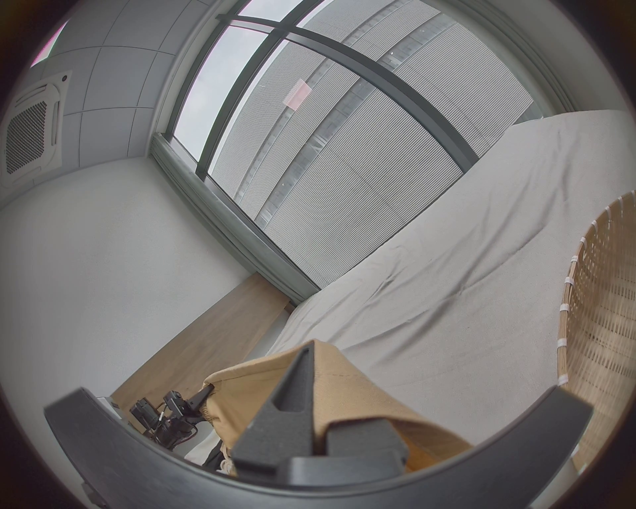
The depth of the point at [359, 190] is 102.1 centimetres.
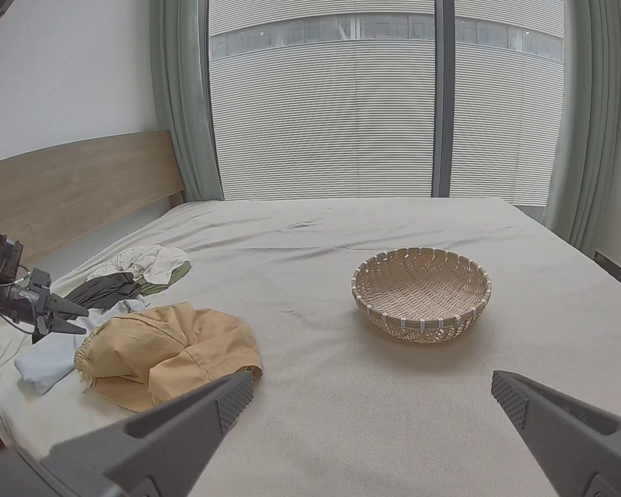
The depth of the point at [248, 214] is 125.4 centimetres.
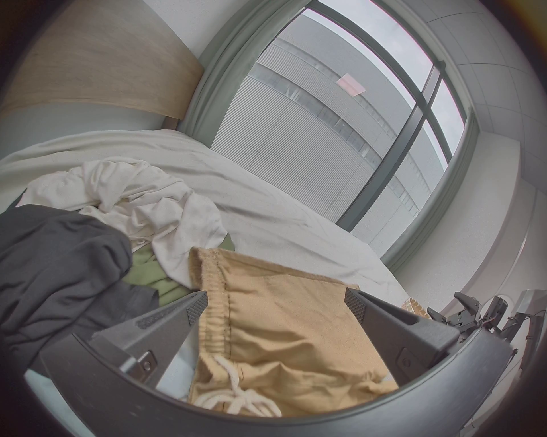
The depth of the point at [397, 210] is 123.6 centimetres.
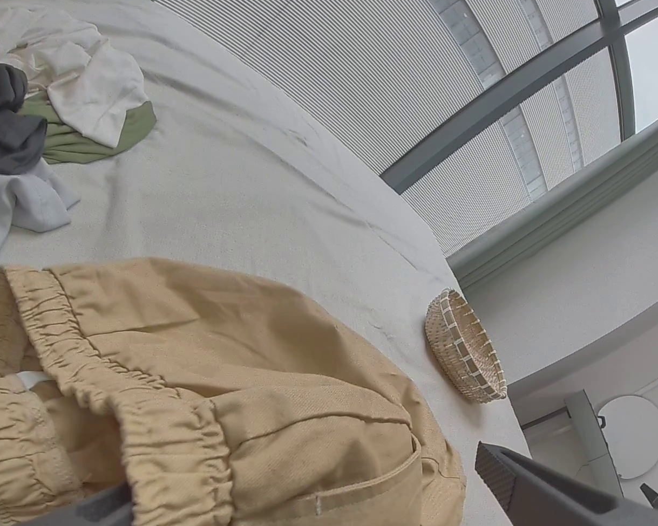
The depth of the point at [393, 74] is 112.1 centimetres.
